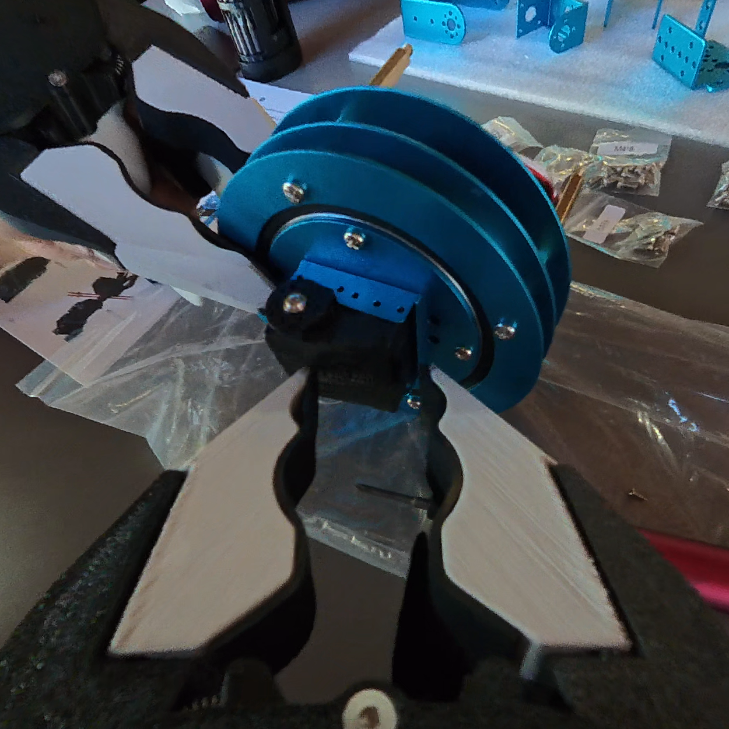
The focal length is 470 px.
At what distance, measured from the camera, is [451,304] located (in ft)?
0.46

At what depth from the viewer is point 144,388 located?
10.22 inches

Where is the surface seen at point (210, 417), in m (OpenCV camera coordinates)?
(-0.077, 0.029, 0.236)

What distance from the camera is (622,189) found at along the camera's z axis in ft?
0.86

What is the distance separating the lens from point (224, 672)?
0.06 m

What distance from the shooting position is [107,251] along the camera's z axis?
165 millimetres

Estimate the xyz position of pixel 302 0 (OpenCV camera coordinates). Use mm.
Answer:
(-62, -365, 532)

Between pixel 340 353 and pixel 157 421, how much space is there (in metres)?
0.15

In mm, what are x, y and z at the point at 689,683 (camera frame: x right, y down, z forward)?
(40, 40, 53)

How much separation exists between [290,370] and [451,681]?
11.6 centimetres

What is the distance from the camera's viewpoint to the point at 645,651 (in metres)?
0.06

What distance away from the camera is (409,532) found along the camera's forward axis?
0.583 ft

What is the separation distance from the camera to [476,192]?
123 millimetres

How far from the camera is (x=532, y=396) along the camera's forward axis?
0.20 m
